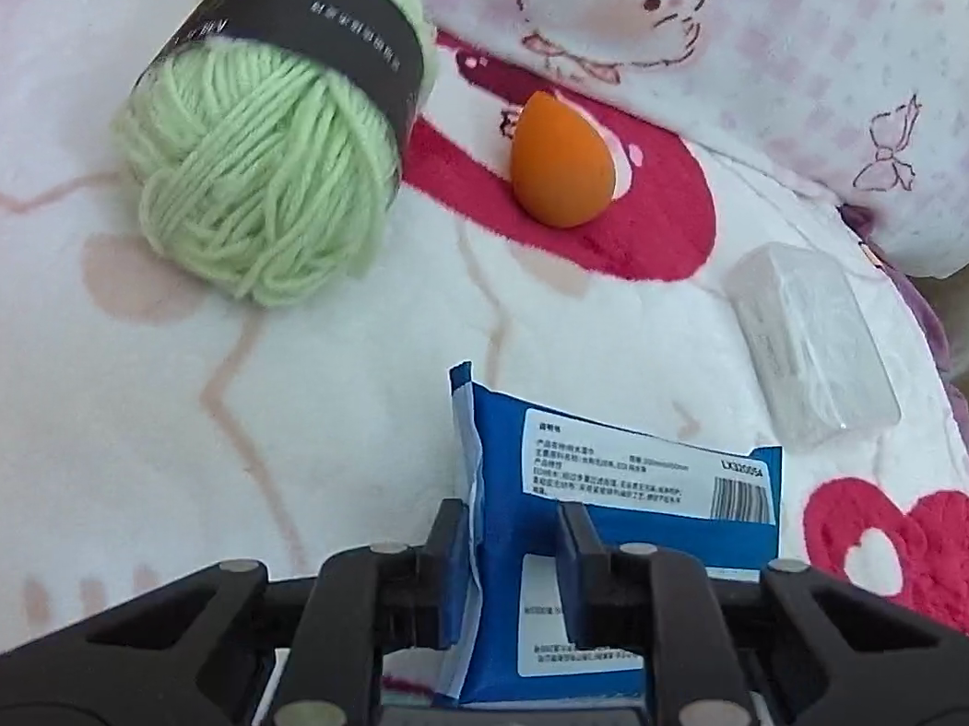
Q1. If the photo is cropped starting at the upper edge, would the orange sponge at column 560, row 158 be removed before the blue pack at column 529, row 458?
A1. Yes.

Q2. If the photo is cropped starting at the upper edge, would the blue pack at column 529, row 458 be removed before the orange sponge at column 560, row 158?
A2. No.

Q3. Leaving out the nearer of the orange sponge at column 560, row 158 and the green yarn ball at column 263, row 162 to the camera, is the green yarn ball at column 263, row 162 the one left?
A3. No.

